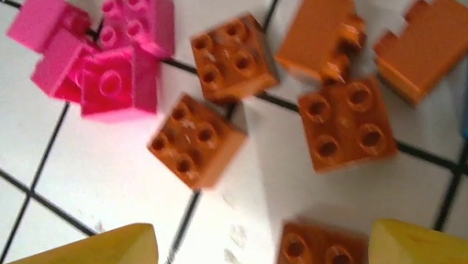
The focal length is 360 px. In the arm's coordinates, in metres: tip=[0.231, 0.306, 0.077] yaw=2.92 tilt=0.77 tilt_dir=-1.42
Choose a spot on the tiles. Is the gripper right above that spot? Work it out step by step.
Tiles: at (246, 204)
Where the gripper would land: (303, 226)
Offset right in the picture: about -0.029 m
Offset up in the picture: about 0.008 m
Picture right, in the arm's axes = (cos(yaw), sin(yaw)) = (cos(2.92), sin(2.92)) = (-0.976, 0.220)
Picture up, in the arm's axes = (-sin(yaw), cos(yaw)) = (-0.220, -0.976)
Move = offset right * picture right + offset up * picture up = -0.029 * (-0.976, 0.220) + 0.008 * (-0.220, -0.976) = (0.027, -0.014) m
New position = tip + move = (0.231, 0.306) + (0.027, -0.014) = (0.258, 0.292) m
Distance to move = sqrt(0.027^2 + (-0.014)^2) = 0.030 m
Lined up (within 0.02 m)? 0.030 >= 0.02, so no
